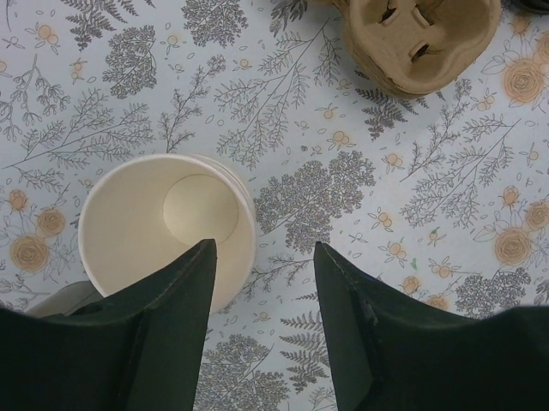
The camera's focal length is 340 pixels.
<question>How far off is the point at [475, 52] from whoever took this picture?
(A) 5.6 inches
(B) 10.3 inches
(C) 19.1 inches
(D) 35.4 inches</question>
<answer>B</answer>
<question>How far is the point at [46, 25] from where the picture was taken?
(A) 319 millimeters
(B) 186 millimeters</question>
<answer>A</answer>
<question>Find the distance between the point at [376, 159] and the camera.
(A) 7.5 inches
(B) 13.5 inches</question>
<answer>B</answer>
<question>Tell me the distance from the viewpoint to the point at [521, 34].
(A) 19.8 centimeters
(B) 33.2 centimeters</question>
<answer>B</answer>
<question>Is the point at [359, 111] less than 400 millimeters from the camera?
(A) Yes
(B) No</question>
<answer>A</answer>
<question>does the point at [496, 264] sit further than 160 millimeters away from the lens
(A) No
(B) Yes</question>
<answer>B</answer>
